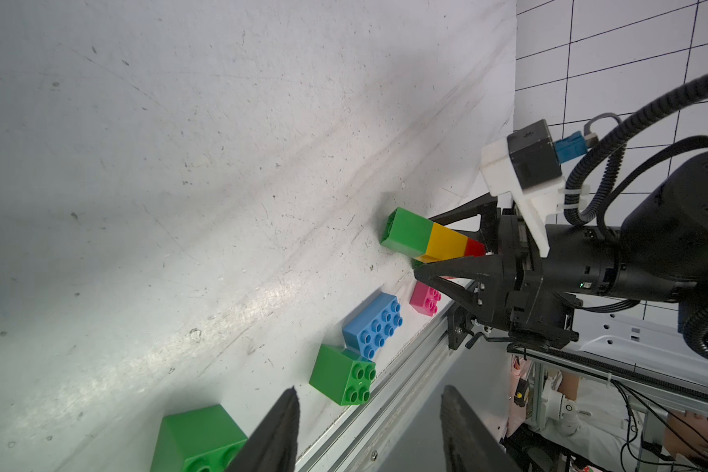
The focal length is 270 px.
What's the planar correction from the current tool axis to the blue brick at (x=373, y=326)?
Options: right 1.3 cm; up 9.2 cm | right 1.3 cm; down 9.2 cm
right 1.3 cm; down 9.2 cm
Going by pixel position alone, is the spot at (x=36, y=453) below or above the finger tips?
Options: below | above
below
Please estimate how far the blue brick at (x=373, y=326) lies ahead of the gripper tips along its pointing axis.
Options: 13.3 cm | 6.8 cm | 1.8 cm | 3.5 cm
13.3 cm
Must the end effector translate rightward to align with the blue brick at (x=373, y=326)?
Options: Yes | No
Yes
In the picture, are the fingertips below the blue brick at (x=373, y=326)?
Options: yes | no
yes
